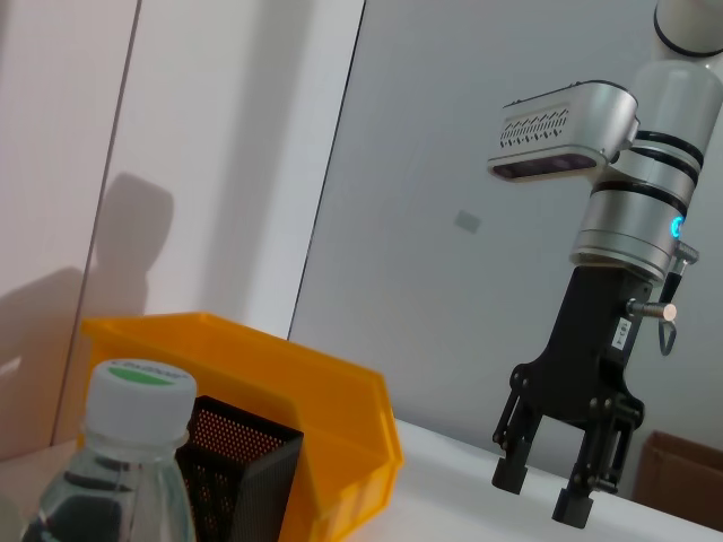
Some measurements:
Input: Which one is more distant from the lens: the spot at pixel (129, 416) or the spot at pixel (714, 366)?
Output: spot at pixel (714, 366)
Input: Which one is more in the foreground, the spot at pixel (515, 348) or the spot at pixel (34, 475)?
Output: spot at pixel (34, 475)
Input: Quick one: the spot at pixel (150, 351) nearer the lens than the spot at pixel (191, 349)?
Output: Yes.
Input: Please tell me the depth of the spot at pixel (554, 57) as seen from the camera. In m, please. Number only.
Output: 0.811
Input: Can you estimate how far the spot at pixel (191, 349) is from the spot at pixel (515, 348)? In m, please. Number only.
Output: 0.418
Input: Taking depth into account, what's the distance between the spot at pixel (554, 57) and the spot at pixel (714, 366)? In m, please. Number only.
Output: 2.063
